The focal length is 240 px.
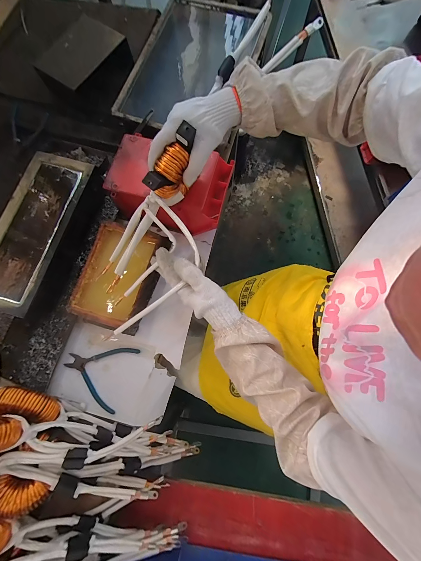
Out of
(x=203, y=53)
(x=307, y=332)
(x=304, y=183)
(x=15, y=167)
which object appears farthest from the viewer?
(x=304, y=183)

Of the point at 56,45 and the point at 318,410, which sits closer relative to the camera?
the point at 318,410

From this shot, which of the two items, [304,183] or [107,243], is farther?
[304,183]

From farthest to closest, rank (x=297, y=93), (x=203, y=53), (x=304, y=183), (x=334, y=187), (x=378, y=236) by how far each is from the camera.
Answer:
1. (x=304, y=183)
2. (x=334, y=187)
3. (x=203, y=53)
4. (x=297, y=93)
5. (x=378, y=236)

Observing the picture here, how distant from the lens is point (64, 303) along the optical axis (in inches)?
21.19

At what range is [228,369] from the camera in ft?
1.291

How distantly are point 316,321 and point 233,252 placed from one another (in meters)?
1.012

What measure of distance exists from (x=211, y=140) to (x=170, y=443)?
564 millimetres

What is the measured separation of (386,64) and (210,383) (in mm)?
569

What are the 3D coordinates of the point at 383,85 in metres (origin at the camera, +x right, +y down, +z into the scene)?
(0.207, -0.234, 0.286)

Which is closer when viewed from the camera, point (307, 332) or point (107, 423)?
point (307, 332)

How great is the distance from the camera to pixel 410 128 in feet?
0.805

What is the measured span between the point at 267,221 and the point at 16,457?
55.19 inches

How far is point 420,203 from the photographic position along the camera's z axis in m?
0.219

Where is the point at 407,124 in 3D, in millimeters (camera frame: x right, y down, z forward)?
(204, -161, 246)

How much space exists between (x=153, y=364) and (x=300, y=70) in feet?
1.787

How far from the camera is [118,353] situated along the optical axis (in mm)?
504

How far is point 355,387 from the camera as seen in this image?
0.235 metres

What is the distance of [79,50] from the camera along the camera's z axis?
0.629 meters

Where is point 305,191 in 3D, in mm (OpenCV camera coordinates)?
(574, -540, 1451)

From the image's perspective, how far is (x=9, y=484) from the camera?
0.384 meters

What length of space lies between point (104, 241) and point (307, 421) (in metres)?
0.483

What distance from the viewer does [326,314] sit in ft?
0.975
